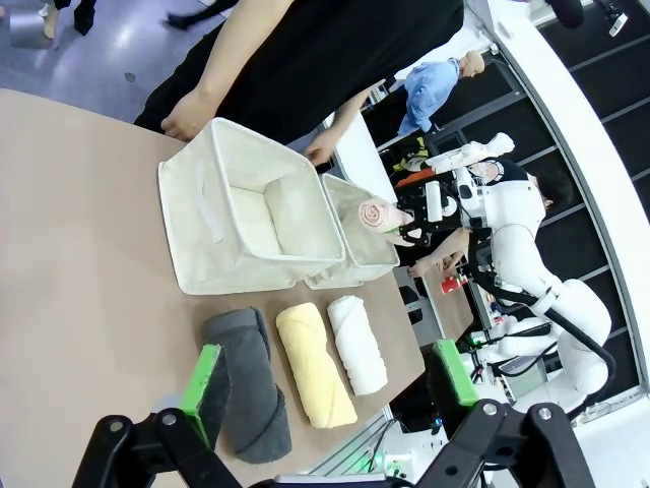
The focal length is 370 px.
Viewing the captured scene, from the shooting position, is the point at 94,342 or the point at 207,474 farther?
the point at 94,342

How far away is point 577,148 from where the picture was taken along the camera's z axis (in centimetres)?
385.1

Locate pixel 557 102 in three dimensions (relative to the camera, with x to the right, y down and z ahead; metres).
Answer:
(3.196, -2.027, 4.064)

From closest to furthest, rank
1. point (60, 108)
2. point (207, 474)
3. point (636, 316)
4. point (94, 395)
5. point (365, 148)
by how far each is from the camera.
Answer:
point (207, 474) < point (94, 395) < point (60, 108) < point (365, 148) < point (636, 316)

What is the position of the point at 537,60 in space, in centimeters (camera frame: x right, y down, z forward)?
(312.8, -277.3, 425.4)

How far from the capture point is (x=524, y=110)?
4.400m

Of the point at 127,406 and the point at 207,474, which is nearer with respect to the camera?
the point at 207,474

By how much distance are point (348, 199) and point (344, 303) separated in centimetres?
30.7

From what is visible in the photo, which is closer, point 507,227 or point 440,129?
point 507,227

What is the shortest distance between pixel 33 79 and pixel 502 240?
1.757 metres

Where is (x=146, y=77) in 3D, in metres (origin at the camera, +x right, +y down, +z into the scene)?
(-0.957, -0.927, 1.676)

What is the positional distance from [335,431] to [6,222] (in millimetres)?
621

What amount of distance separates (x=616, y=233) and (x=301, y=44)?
4.552 meters

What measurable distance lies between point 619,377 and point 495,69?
15.133ft

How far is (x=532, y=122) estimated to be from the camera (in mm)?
4320

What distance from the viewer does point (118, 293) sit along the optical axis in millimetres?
394

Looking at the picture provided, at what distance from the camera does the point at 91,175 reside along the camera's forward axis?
0.415 metres

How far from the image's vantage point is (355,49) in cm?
62.8

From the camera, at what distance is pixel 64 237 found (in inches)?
13.94

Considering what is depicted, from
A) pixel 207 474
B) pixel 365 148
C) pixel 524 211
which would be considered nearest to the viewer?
pixel 207 474

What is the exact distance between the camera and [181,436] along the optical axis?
8.5 cm

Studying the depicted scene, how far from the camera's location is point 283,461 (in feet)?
1.629

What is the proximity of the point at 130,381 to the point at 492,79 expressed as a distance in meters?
5.796
